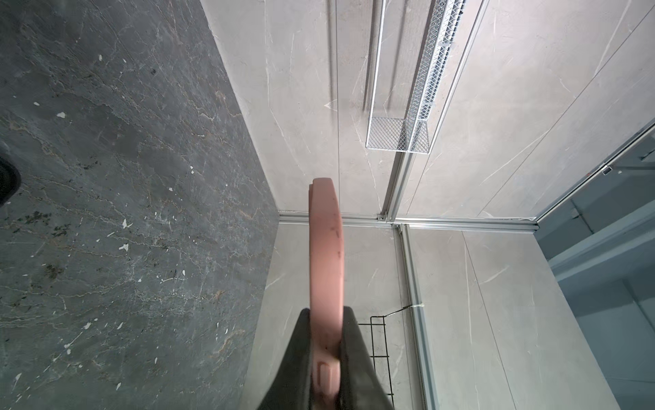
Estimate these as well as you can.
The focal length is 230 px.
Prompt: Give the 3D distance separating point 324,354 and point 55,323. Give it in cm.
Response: Roughly 27.2 cm.

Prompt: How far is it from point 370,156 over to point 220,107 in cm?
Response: Looks like 39.9 cm.

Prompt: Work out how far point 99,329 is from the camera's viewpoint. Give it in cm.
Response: I'd estimate 23.2 cm.

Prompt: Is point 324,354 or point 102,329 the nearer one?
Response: That would be point 324,354.

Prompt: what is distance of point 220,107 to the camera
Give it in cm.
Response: It's about 44.2 cm away.

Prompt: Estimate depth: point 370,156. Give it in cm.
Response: I'd estimate 65.8 cm.

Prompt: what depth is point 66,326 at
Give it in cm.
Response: That's 20.5 cm.

